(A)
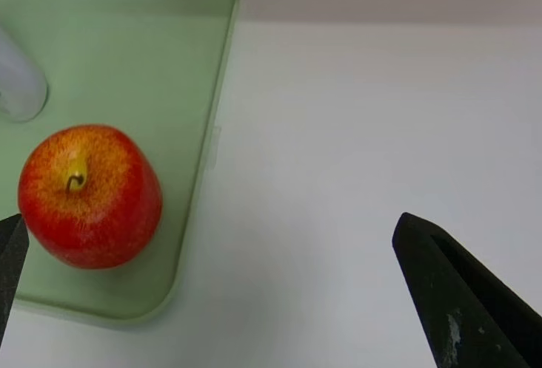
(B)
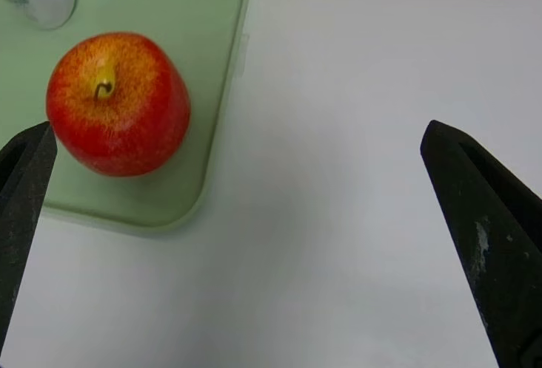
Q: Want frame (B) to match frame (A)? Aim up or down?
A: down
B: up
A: B
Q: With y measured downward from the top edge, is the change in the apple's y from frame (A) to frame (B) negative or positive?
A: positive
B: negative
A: B
